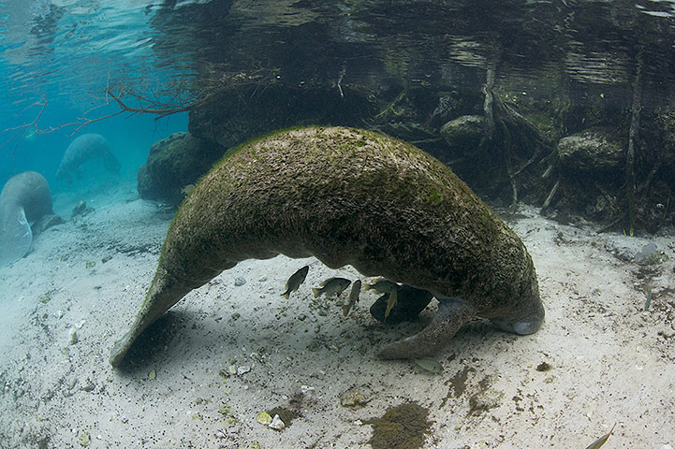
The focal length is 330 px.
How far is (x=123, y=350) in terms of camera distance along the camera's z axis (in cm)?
470

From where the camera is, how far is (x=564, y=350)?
355cm

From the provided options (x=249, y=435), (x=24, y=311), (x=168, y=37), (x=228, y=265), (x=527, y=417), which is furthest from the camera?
(x=168, y=37)

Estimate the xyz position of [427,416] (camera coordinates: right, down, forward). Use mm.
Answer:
(870, 1863, 3203)

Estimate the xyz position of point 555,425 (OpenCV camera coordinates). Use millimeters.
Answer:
(1832, 1686, 2777)

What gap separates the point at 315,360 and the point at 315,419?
779 millimetres

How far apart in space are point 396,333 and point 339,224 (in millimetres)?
1950

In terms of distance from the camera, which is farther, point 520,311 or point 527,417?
point 520,311

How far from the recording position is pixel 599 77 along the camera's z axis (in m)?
11.4

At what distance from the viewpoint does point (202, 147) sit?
43.1 ft

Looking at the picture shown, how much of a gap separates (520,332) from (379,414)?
6.15 feet

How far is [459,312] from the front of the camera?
11.6 ft

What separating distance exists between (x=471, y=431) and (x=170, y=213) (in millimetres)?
12712

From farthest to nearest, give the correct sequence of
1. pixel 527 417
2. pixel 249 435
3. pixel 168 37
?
pixel 168 37, pixel 249 435, pixel 527 417

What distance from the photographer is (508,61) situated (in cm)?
1162

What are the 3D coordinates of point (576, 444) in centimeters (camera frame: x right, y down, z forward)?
(186, 172, 258)

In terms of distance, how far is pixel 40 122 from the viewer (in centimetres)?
6612

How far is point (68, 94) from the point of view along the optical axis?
98.3 ft

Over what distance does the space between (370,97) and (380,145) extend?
29.4 feet

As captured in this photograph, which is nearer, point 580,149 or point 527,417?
point 527,417

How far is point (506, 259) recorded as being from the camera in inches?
139

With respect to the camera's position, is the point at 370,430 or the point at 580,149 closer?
the point at 370,430

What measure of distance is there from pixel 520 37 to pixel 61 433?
13745mm
